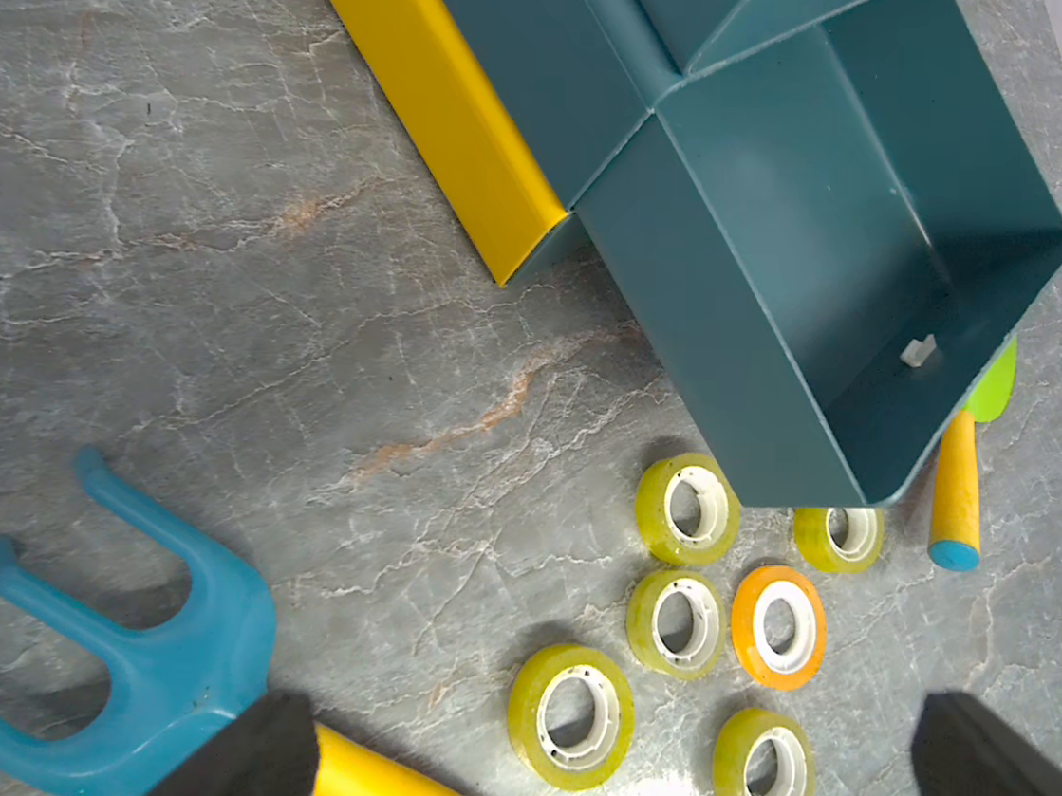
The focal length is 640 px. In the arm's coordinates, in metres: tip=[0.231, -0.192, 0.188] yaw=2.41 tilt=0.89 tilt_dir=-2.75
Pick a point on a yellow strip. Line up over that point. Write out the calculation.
Yellow strip: pixel (405, 29)
Where the gripper would land: (386, 638)
Offset right in the picture ~ -0.024 m, after correcting for the viewing angle (in raw pixels, the point is right of the landing spot)
Offset up in the picture ~ 0.207 m
Picture right, in the arm's axes = (cos(yaw), sin(yaw)) = (cos(2.41), sin(2.41)) = (-0.744, 0.668)
Picture up, in the arm's axes = (-sin(yaw), cos(yaw)) = (-0.668, -0.744)
Move = offset right * picture right + offset up * picture up = -0.024 * (-0.744, 0.668) + 0.207 * (-0.668, -0.744) = (-0.120, -0.170) m
New position = tip + move = (0.231, -0.192) + (-0.120, -0.170) = (0.111, -0.362) m
Distance to move = sqrt((-0.120)**2 + (-0.170)**2) = 0.208 m
Lined up before moving (within 0.02 m)? 0.208 >= 0.02, so no
